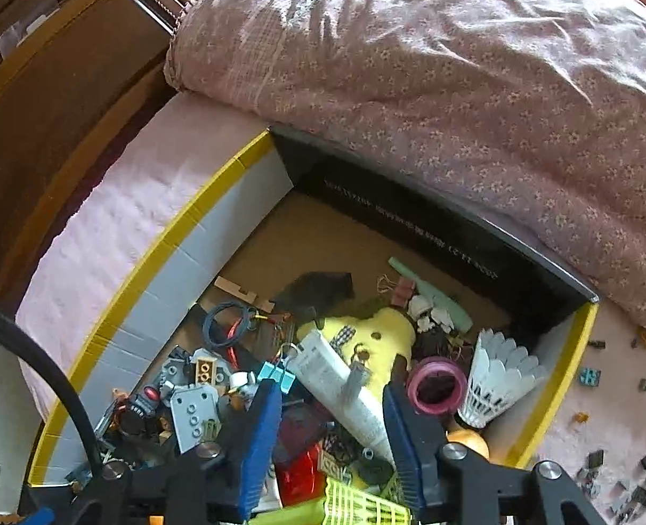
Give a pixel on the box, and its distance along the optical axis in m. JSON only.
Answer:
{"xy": [134, 306], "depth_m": 0.260}

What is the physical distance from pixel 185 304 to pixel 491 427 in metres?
0.30

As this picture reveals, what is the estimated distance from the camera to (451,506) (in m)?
0.06

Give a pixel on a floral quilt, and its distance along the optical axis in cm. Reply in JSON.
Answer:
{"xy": [496, 93], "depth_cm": 24.1}

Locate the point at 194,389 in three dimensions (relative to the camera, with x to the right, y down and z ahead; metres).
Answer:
(-0.103, 0.098, 0.229)

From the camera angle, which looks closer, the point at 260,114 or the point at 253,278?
the point at 253,278

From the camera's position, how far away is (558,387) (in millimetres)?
146

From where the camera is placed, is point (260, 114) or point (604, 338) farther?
point (260, 114)

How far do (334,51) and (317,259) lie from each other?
9.48 inches

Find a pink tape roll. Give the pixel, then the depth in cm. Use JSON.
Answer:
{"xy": [437, 386], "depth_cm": 20.5}

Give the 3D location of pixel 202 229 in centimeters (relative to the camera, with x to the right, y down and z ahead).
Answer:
(-11.1, -3.2, 28.7)

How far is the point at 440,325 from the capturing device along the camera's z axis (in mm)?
241

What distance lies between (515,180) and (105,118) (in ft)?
2.17

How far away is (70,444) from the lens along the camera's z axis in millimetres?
229

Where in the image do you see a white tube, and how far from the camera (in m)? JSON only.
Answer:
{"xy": [337, 385], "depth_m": 0.208}

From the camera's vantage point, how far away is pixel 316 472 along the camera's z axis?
0.580ft

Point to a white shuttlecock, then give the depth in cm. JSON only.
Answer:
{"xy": [496, 381], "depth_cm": 17.3}

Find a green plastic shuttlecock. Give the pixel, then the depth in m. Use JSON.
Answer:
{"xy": [357, 519], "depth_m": 0.144}

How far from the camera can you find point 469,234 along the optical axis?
8.47 inches

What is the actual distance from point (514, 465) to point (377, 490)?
0.292 ft

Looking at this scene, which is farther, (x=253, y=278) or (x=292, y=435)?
(x=253, y=278)

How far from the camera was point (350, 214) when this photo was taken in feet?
1.04

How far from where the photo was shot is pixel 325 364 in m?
0.21
